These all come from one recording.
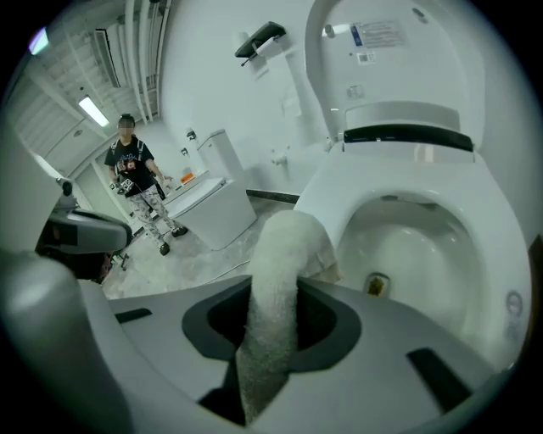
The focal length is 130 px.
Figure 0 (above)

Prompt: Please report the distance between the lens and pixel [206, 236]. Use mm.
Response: 821

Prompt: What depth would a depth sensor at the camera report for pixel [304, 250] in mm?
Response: 92

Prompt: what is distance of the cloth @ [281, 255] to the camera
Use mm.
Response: 90

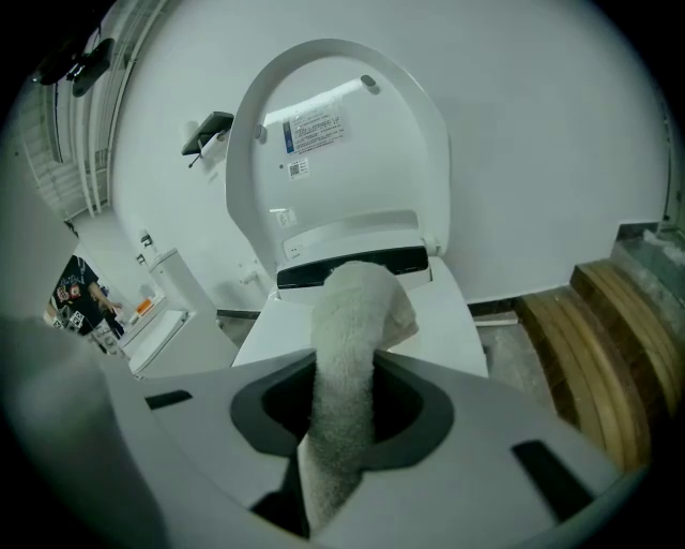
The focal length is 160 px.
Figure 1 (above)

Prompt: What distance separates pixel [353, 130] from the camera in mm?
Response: 251

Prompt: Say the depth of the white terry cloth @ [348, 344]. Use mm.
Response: 83

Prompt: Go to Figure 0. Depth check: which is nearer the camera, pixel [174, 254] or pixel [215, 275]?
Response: pixel [215, 275]

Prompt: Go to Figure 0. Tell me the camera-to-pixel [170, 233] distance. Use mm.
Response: 1561

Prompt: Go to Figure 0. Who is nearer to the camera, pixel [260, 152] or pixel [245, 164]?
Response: pixel [260, 152]

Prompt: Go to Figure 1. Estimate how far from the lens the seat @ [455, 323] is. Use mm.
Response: 186

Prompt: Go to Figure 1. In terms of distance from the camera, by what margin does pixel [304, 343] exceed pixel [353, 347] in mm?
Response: 173

